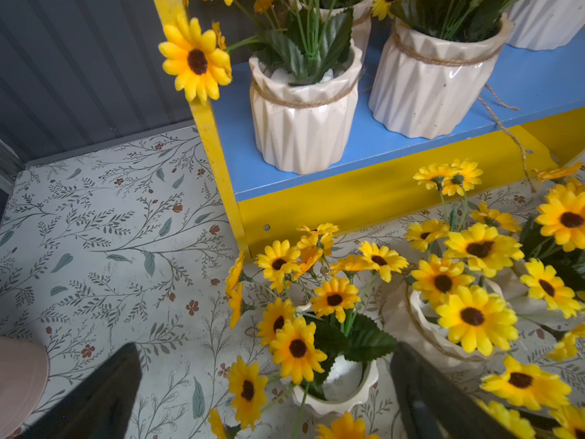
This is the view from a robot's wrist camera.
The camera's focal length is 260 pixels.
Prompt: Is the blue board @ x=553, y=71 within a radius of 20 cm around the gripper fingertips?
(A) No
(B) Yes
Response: (A) No

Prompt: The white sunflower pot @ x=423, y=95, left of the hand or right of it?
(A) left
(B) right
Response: (B) right

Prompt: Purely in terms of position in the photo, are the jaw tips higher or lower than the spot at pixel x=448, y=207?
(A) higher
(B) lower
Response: (B) lower

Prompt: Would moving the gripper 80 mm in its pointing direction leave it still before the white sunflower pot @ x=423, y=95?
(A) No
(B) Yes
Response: (B) Yes

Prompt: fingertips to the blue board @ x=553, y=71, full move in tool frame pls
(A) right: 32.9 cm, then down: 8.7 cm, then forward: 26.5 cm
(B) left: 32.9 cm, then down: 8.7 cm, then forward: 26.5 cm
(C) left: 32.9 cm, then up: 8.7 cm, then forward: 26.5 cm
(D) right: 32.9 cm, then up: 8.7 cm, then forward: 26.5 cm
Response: (D) right: 32.9 cm, then up: 8.7 cm, then forward: 26.5 cm

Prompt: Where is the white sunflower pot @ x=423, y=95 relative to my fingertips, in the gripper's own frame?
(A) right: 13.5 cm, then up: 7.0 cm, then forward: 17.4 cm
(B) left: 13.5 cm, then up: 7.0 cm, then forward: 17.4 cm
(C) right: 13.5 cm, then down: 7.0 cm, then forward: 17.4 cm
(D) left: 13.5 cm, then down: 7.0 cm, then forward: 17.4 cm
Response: (A) right: 13.5 cm, then up: 7.0 cm, then forward: 17.4 cm

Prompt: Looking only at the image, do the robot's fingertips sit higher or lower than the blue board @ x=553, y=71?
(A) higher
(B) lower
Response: (B) lower

